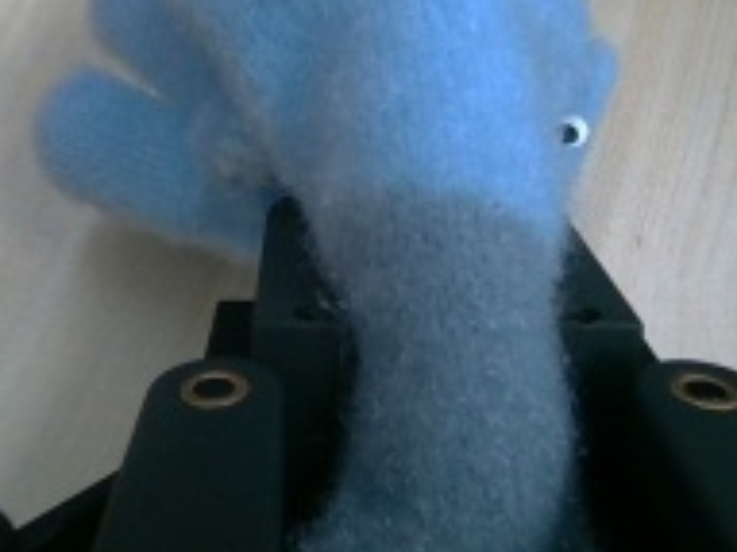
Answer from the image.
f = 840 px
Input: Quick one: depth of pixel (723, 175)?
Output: Approx. 166 mm.
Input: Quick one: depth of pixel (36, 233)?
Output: Approx. 137 mm.
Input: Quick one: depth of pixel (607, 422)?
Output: Approx. 81 mm.
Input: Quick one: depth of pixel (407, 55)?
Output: Approx. 85 mm.
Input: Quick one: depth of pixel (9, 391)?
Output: Approx. 129 mm.
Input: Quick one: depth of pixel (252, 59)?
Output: Approx. 91 mm.
